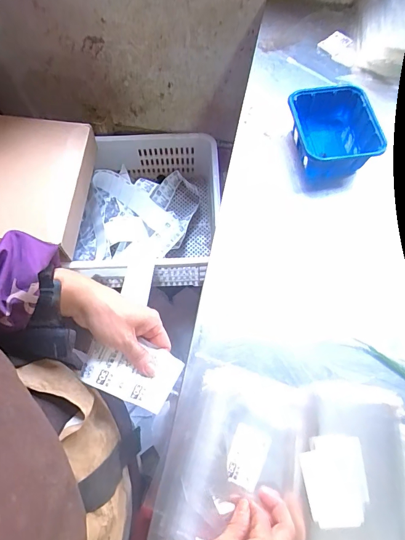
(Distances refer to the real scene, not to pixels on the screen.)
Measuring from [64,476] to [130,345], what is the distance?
0.461ft

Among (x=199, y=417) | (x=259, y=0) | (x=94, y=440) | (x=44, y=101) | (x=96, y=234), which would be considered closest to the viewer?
(x=94, y=440)

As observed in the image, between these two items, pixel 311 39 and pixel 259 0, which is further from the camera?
pixel 259 0

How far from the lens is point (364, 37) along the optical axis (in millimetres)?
603

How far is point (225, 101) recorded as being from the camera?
0.998 metres

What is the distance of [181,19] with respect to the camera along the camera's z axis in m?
0.826

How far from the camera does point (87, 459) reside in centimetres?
33.1

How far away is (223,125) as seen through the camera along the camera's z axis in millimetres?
1088

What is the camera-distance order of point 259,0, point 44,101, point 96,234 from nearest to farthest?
point 259,0
point 96,234
point 44,101

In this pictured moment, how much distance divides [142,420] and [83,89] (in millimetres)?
1088

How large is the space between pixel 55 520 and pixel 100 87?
1.156m

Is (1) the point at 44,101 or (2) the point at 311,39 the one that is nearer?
(2) the point at 311,39

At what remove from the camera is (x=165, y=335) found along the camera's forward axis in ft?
1.296

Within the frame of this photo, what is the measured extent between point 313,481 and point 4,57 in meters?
1.379

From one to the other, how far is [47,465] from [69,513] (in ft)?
0.125

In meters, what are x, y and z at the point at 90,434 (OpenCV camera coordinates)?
(-0.113, 0.166, 0.352)

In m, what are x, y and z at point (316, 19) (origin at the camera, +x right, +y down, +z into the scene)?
(0.222, -0.491, 0.683)

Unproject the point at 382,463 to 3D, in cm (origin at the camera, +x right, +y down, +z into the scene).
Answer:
(19.0, 20.5, 36.8)

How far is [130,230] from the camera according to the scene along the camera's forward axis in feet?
3.374

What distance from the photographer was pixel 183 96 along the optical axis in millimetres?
1026

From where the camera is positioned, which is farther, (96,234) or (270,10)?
(96,234)

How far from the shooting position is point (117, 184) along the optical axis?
1.090 meters

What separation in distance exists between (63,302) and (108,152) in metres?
0.795
